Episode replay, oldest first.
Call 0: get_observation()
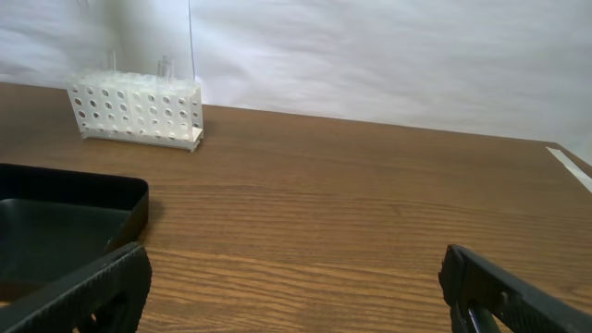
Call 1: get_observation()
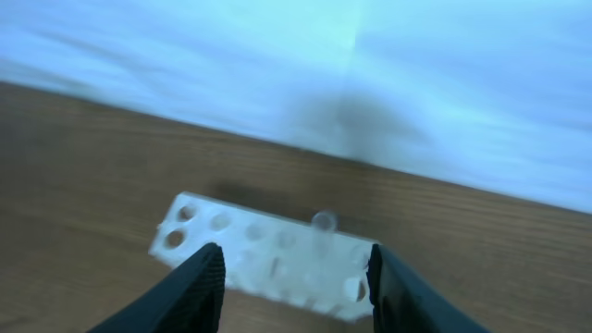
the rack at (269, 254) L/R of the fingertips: left
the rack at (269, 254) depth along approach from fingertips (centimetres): 10.7
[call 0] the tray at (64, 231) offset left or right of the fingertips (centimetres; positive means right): -24.4
